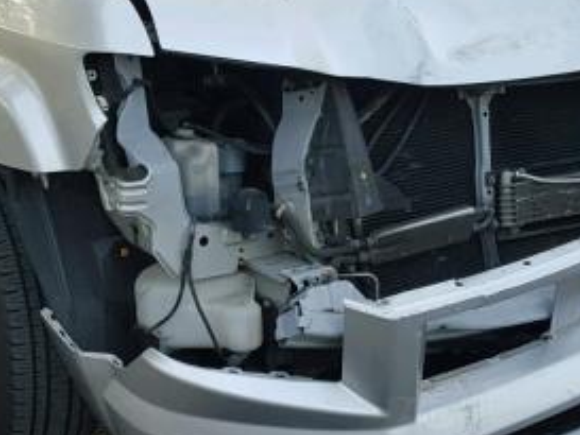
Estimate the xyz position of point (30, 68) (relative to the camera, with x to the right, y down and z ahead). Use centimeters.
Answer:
(-59, -34, 316)

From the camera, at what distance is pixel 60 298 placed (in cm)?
321

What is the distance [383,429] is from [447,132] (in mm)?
765

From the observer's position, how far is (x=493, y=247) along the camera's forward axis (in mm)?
3382

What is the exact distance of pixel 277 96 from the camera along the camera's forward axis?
3.24 m

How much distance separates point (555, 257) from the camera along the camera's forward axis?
3.07 m

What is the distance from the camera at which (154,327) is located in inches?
124

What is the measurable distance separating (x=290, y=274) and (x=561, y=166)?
0.84 meters

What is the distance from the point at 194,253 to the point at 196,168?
0.19m

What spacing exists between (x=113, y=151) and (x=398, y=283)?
73cm

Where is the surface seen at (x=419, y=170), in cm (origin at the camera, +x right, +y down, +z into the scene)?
(30, -11, 328)

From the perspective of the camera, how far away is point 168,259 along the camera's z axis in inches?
120

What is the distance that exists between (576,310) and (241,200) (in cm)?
78

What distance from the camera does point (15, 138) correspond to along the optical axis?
10.2 feet

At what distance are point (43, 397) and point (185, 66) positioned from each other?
2.81ft

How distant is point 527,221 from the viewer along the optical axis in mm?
3399

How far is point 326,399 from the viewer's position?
2937mm

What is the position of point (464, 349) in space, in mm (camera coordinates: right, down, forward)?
(402, 304, 3299)
